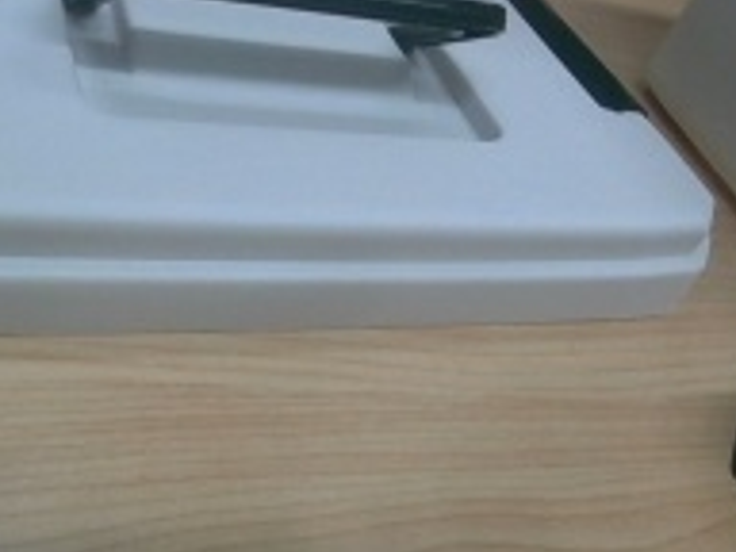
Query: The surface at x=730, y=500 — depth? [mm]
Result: 202 millimetres.
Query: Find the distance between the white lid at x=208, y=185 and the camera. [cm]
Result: 17.0 centimetres.
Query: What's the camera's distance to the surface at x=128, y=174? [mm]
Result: 163 millimetres.
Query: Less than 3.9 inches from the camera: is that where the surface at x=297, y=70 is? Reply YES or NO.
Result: NO.
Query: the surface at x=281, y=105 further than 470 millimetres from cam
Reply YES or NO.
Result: NO.
